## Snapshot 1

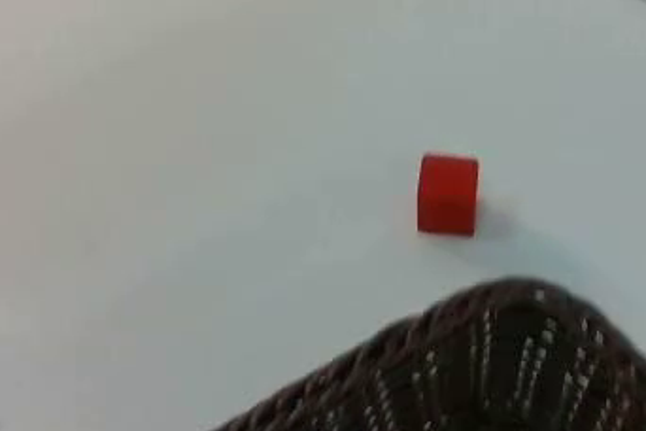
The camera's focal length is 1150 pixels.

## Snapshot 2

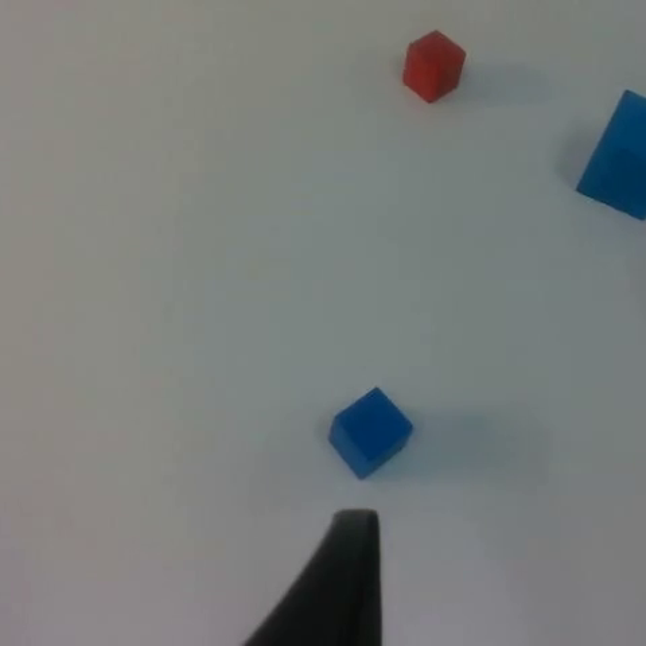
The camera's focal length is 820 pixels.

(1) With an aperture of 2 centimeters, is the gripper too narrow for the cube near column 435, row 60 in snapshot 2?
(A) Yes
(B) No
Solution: A
